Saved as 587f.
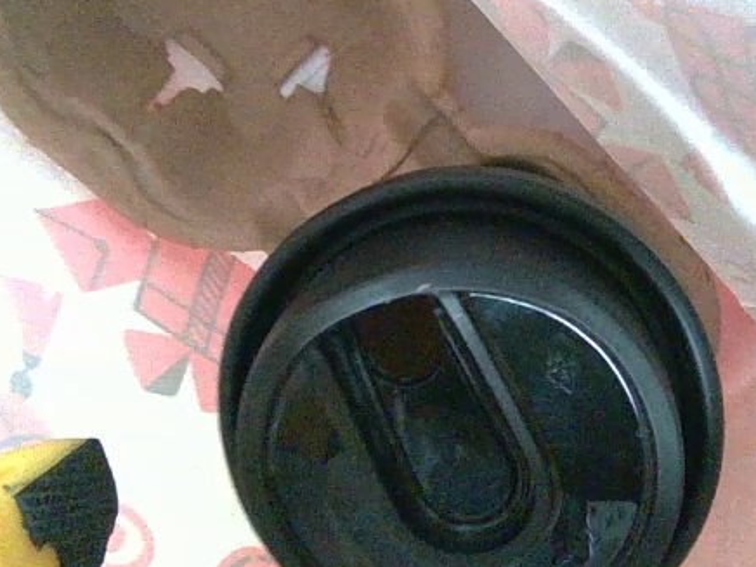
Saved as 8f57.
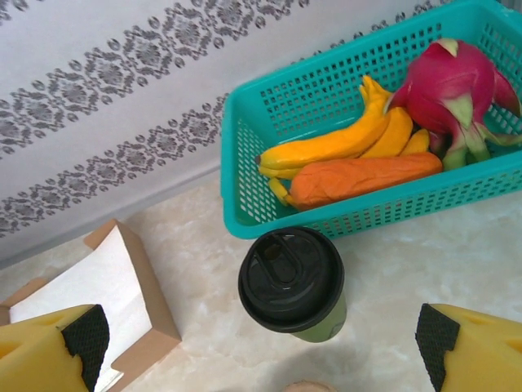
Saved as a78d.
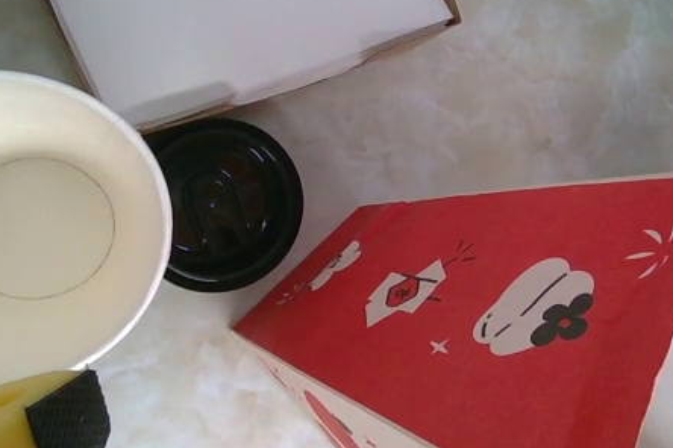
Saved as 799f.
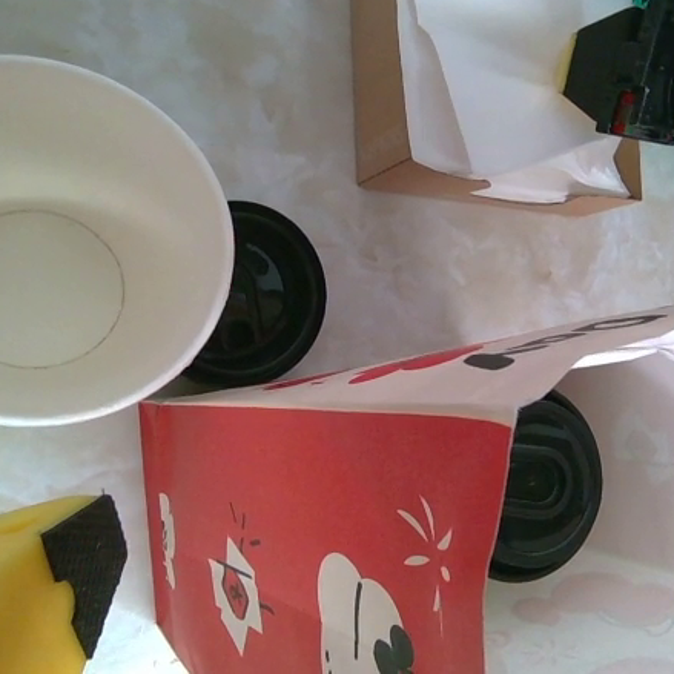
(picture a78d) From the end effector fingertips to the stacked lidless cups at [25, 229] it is 226 millimetres.
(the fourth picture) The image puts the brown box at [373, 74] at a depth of 355 millimetres.
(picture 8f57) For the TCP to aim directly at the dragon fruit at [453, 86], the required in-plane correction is 203 millimetres right and 34 millimetres up.
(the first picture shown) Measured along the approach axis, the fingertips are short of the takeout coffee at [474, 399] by 17 millimetres.
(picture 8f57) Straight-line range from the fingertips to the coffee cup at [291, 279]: 160 millimetres.
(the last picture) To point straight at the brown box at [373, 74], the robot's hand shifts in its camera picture up.
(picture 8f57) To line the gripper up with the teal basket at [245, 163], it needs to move 20 millimetres left.
